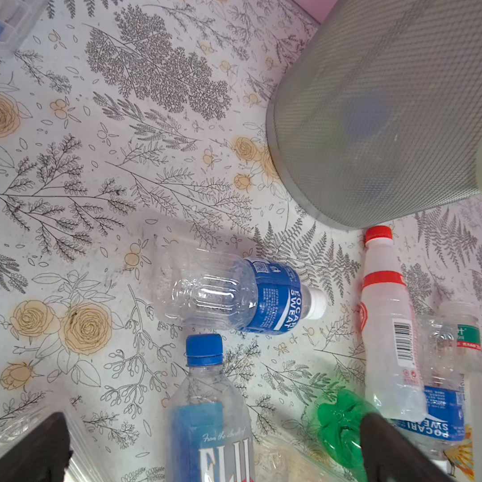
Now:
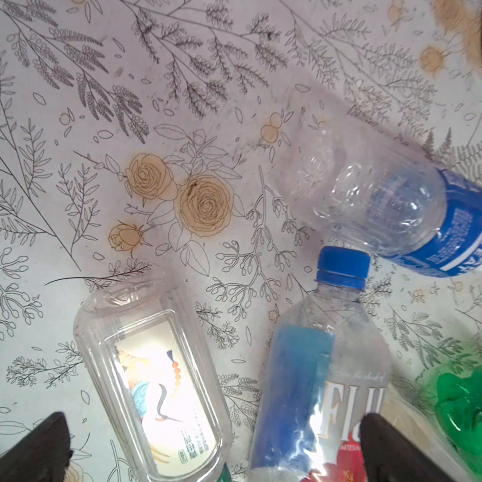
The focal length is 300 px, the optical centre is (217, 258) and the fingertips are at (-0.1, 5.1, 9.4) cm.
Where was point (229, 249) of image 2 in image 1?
[115, 358]
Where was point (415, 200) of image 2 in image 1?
[232, 290]
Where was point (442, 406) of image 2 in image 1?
[322, 434]
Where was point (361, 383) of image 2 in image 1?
[227, 441]
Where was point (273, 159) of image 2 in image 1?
[139, 277]
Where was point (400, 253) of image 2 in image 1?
[243, 326]
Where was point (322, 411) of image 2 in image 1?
[202, 476]
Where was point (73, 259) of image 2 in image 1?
out of view
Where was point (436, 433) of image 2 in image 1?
[328, 455]
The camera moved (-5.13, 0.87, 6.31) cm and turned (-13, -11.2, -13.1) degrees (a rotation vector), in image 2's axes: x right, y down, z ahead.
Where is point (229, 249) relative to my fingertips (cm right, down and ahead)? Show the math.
Match in image 1: (115, 358)
Lens distortion: small
Corrected for the turn = (115, 358) rotated by (13, 11.2, 13.1) degrees = (169, 267)
Shift in x = 169 - 229 = -60 px
Pixels from centre = 169 - 217 = -48 px
Depth = (focal length * move right - pixels from centre * move ahead) / shift = (300 * (-5.13) - (-48) * 6.31) / (-60) = (-1539 - (-302.88)) / (-60) = -1236.12 / (-60) = 20.6 cm
Right of the camera = (x - centre x) * depth / focal length = (229 - 217) * 20.6 / 300 = 0.8 cm
Down from the camera = (y - centre y) * depth / focal length = (249 - 258) * 20.6 / 300 = -0.6 cm
From the fingertips = (right, down, depth) - fingertips = (0.8, -0.6, 20.6) - (-0.1, 5.1, 9.4) = (0.9, -5.7, 11.2) cm
Between the fingers? no
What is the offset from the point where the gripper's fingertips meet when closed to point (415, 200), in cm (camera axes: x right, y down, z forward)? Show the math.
Match in image 1: (232, 290)
Lens distortion: small
Corrected for the turn = (232, 290) rotated by (13, 11.2, 13.1) degrees = (292, 231)
Shift in x = 292 - 415 = -123 px
Pixels from centre = 292 - 217 = 75 px
Depth = (focal length * move right - pixels from centre * move ahead) / shift = (300 * (-5.13) - 75 * 6.31) / (-123) = (-1539 - 473.25) / (-123) = -2012.25 / (-123) = 16.4 cm
Right of the camera: about 10.9 cm
Down from the camera: about -3.0 cm
From the fingertips = (right, down, depth) - fingertips = (10.9, -3.0, 16.4) - (-0.1, 5.1, 9.4) = (11.0, -8.1, 7.0) cm
Between the fingers? no
